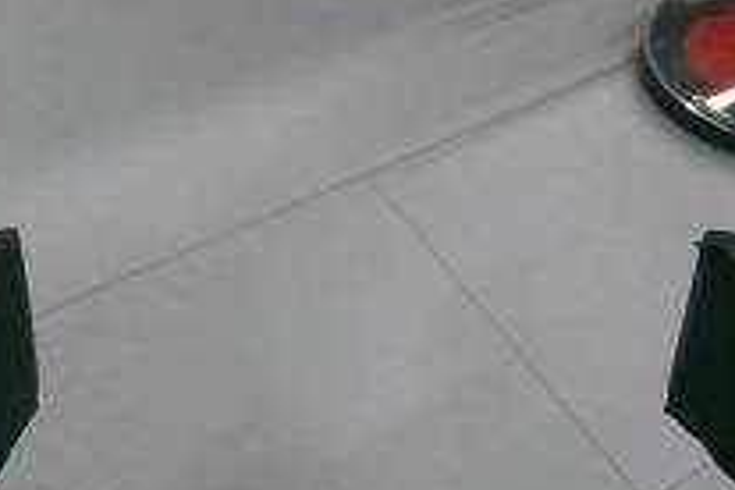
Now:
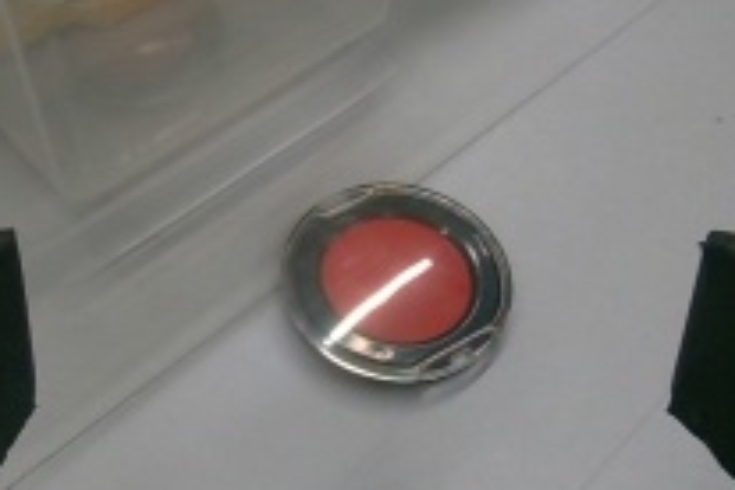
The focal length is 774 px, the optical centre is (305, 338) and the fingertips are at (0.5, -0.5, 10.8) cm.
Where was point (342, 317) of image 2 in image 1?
[706, 87]
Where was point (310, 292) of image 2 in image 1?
[673, 61]
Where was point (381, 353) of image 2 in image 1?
out of view
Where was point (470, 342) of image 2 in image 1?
out of view
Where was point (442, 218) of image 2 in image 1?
out of view
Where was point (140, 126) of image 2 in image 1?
out of view
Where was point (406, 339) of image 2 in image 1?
out of view
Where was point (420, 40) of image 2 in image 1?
out of view
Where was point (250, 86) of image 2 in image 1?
out of view
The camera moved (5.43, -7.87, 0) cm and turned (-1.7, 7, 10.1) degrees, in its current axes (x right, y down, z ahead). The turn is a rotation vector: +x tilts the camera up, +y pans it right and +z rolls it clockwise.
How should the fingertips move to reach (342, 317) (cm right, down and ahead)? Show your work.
Match in image 1: (706, 87)
Lens distortion: small
With the camera's turn undone = (706, 87) rotated by (1.7, -7, -10.1) degrees = (548, 19)
Disparity in y = 19 - 317 = -298 px
Pixels from centre = 19 - 338 = -319 px
Depth = (focal length · move down - pixels from centre · move ahead) / disparity = (774 · (-7.87) - (-319) · 0) / (-298) = (-6091.38 - 0) / (-298) = -6091.38 / (-298) = 20.4 cm
Right of the camera = (x - centre x) · depth / focal length = (342 - 305) · 20.4 / 774 = 1.0 cm
Down from the camera = (y - centre y) · depth / focal length = (317 - 338) · 20.4 / 774 = -0.6 cm
From the fingertips = (right, down, depth) - fingertips = (1.0, -0.6, 20.4) - (0.5, -0.5, 10.8) = (0.5, -0.1, 9.6) cm
Is that point where the fingertips would close? no
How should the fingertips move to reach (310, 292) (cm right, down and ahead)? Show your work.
Match in image 1: (673, 61)
Lens distortion: small
With the camera's turn undone = (673, 61) rotated by (1.7, -7, -10.1) degrees = (514, -2)
Disparity in y = -2 - 292 = -294 px
Pixels from centre = -2 - 338 = -340 px
Depth = (focal length · move down - pixels from centre · move ahead) / disparity = (774 · (-7.87) - (-340) · 0) / (-294) = (-6091.38 - 0) / (-294) = -6091.38 / (-294) = 20.7 cm
Right of the camera = (x - centre x) · depth / focal length = (310 - 305) · 20.7 / 774 = 0.1 cm
Down from the camera = (y - centre y) · depth / focal length = (292 - 338) · 20.7 / 774 = -1.2 cm
From the fingertips = (right, down, depth) - fingertips = (0.1, -1.2, 20.7) - (0.5, -0.5, 10.8) = (-0.4, -0.7, 9.9) cm
Is that point where the fingertips would close? no
